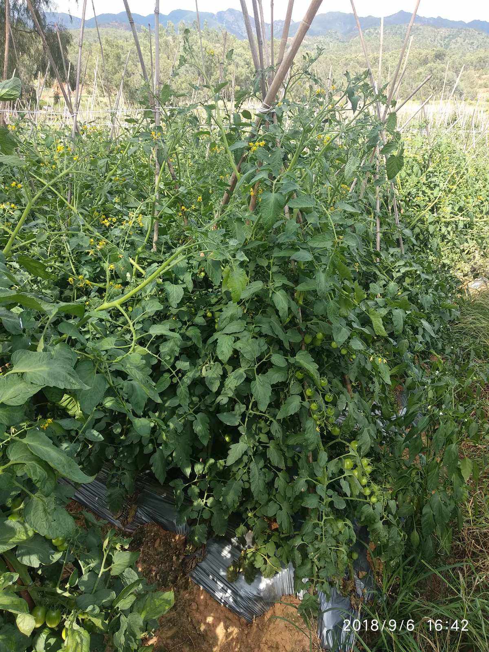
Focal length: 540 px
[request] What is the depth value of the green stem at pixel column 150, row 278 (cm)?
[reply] 137
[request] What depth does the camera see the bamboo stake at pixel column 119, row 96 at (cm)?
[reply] 347
